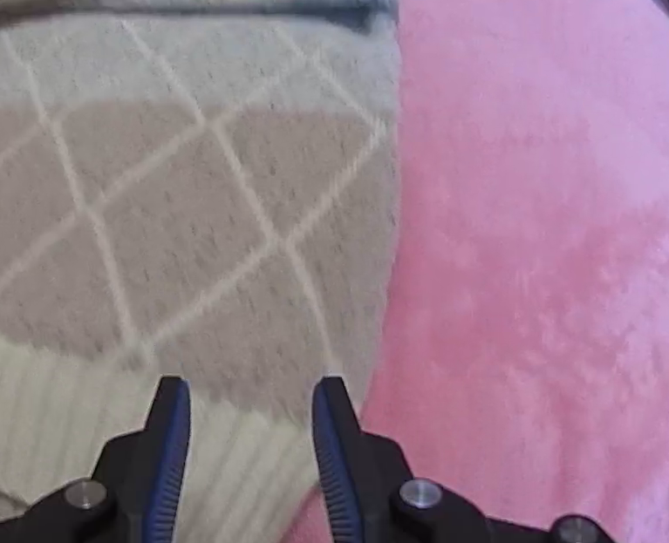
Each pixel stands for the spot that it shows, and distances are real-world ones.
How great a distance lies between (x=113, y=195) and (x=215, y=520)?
0.139 metres

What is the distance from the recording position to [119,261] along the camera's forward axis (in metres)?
0.199

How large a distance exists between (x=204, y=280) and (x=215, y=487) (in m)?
0.077

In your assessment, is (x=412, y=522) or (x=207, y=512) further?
(x=207, y=512)

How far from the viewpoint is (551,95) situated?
0.280m

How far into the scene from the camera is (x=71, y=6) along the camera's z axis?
27.8cm

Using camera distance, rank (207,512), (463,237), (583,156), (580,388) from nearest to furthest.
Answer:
(207,512) → (580,388) → (463,237) → (583,156)

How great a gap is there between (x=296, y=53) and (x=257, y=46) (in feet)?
0.073

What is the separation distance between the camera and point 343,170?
8.71 inches

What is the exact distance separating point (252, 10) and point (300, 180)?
0.132m

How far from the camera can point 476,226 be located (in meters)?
0.230

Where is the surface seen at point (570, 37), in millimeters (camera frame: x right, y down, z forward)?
(166, -155, 314)

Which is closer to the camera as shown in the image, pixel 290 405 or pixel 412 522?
pixel 412 522

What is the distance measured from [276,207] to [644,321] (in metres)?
0.176

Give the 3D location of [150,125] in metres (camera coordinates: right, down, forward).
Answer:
(-0.085, -0.069, 0.233)

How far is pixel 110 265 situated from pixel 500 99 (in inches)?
8.47

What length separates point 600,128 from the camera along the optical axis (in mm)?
272

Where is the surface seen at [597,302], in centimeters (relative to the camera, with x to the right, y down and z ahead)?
(11.9, 1.4, 22.0)

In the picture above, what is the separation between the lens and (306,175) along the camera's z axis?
0.730ft

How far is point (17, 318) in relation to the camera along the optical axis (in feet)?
0.603

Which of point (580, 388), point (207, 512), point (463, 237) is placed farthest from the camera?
point (463, 237)

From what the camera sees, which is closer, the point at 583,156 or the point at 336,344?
the point at 336,344

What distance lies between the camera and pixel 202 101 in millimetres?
242
